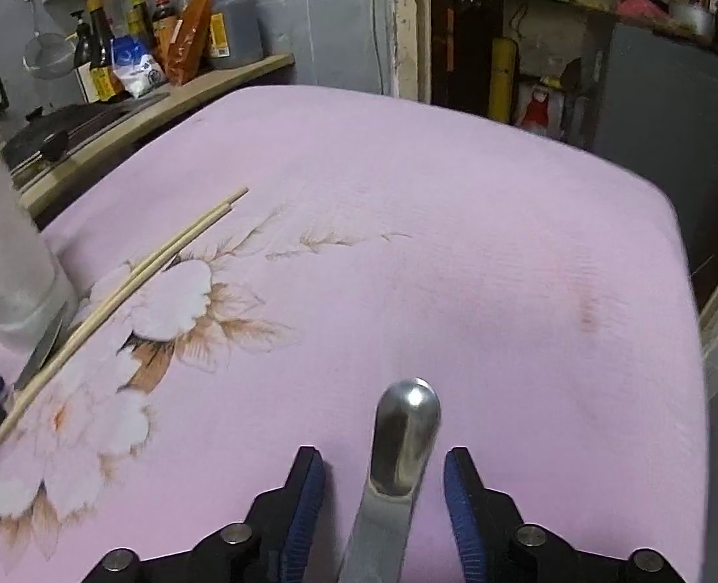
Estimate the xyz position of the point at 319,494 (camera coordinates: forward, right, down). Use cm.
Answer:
(10.3, -1.2, 5.6)

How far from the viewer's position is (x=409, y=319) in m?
0.166

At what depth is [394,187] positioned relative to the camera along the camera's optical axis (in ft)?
0.794

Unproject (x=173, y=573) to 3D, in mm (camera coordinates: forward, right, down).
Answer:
(56, -36, 51)

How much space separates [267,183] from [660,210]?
0.916ft

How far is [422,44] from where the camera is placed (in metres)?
0.619

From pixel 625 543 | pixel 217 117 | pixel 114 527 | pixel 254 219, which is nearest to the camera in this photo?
pixel 625 543

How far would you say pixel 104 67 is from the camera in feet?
2.021

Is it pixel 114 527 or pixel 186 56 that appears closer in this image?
pixel 114 527

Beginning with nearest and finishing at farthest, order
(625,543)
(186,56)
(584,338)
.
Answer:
(625,543) → (584,338) → (186,56)

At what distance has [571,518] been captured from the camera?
9.8 cm

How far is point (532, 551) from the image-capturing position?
62mm

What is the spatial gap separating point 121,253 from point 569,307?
260 millimetres

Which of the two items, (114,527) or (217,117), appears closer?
(114,527)

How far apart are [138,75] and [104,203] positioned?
57.2 centimetres

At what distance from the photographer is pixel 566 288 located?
6.72 inches

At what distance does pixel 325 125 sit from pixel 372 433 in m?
0.268

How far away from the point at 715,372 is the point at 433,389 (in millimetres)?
934

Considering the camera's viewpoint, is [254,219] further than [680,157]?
No

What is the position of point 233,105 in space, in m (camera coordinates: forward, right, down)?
(0.395, -0.136, -0.208)

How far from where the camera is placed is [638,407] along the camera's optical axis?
123mm

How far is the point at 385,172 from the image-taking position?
10.04 inches

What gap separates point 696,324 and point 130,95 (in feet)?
3.119
